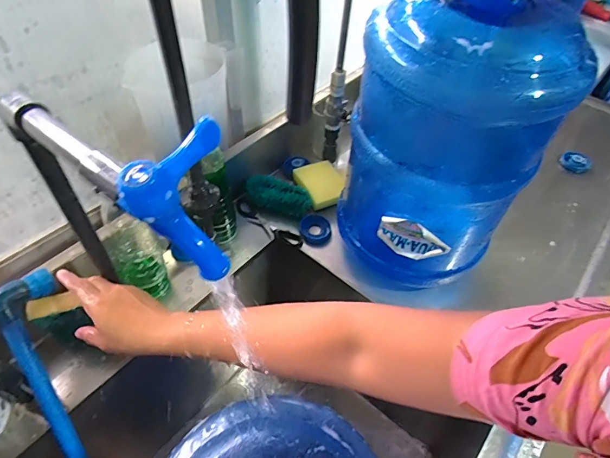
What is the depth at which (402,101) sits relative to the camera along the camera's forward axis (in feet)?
1.368

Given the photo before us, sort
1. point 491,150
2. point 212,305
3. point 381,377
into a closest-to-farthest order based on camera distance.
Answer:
point 381,377 → point 491,150 → point 212,305

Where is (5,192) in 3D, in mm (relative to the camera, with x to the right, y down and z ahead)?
(-416, -51, 572)

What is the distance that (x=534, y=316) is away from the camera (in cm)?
25.7

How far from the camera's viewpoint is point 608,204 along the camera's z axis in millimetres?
799

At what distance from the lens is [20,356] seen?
0.477 metres

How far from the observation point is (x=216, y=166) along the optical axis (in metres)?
0.587

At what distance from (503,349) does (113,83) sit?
1.977 feet

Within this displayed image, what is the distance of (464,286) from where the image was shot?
0.662 metres

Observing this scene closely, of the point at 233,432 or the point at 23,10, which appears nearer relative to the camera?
the point at 233,432

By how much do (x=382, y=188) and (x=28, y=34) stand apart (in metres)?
0.472

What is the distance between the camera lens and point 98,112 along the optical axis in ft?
2.000

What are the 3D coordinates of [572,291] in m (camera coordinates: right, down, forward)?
(0.450, 0.104, 0.663)

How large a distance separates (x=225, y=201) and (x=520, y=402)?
0.503 metres

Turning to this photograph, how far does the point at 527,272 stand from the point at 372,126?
41.2 cm

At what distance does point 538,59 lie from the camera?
1.224ft

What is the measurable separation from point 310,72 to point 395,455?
790mm

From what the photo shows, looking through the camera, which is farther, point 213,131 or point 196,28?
point 196,28

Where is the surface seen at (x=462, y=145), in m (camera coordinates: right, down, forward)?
(0.166, -0.088, 0.419)

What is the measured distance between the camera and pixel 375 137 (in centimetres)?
48.2

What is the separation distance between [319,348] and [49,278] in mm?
351

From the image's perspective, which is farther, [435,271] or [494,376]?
[435,271]

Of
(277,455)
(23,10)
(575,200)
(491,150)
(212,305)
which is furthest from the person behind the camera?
(575,200)
